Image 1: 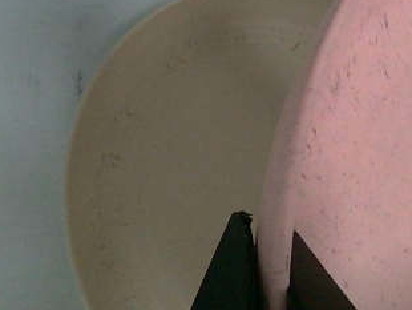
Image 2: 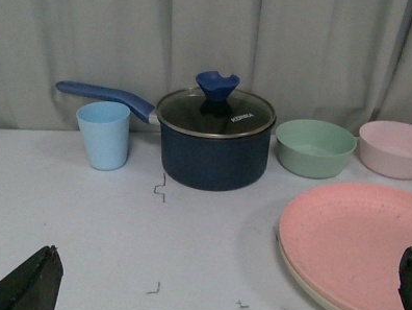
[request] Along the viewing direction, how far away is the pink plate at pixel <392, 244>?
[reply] 48.2 centimetres
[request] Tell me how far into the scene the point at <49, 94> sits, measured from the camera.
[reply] 66.3 centimetres
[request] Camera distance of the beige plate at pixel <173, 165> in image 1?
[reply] 24.5 centimetres
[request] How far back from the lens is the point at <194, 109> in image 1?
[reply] 25.8 centimetres
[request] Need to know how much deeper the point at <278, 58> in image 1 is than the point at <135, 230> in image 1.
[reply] 5.1 centimetres
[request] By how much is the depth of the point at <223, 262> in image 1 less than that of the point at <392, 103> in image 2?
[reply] 61.2 centimetres
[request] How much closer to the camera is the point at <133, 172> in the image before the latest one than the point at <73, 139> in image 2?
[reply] 45.2 centimetres
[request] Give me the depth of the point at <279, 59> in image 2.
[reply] 63.7 centimetres
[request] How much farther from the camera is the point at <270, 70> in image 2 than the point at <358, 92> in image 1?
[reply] 51.5 centimetres
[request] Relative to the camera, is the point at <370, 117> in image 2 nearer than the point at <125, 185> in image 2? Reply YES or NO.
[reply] NO
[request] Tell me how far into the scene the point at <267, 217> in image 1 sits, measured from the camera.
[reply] 8.7 centimetres
